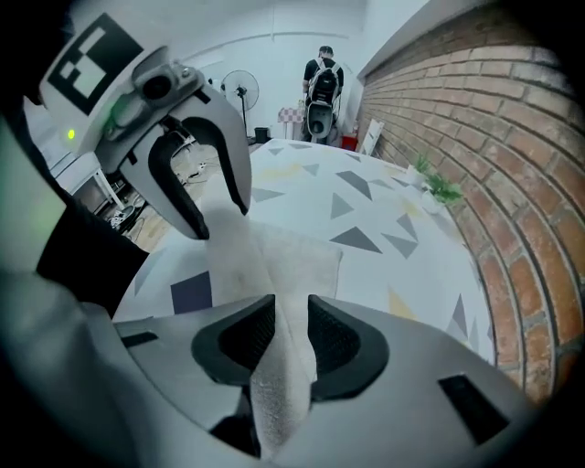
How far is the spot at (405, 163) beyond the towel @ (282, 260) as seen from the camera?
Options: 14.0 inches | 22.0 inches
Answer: 14.0 inches
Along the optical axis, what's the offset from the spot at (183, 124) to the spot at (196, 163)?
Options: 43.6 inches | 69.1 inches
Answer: 69.1 inches
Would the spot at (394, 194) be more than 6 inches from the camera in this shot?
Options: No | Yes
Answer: Yes
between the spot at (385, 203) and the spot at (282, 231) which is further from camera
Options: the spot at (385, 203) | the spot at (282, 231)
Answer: the spot at (385, 203)
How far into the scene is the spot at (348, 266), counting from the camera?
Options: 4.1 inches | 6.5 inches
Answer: 6.5 inches
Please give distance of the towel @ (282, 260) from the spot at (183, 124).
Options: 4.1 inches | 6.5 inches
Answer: 6.5 inches
